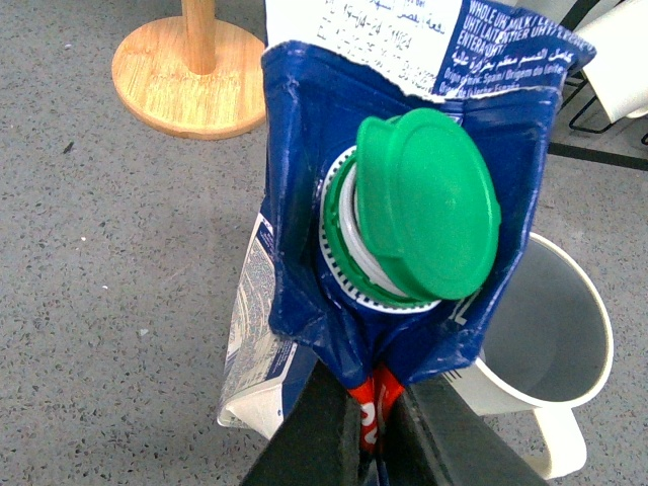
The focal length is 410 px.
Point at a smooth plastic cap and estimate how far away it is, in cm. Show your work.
Position in the image: (430, 208)
Edges: (409, 112), (444, 299)
Apparent size = sqrt((444 - 409)^2 + (299 - 112)^2) = 190 px
Real size: about 3.0 cm
Depth = focal length * real size / apparent size = 410 * 3.0 / 190 = 6.5 cm
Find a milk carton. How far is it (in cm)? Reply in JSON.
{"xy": [305, 203], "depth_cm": 7.2}
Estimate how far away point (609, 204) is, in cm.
36.7
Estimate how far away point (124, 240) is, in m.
0.248
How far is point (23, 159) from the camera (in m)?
0.259
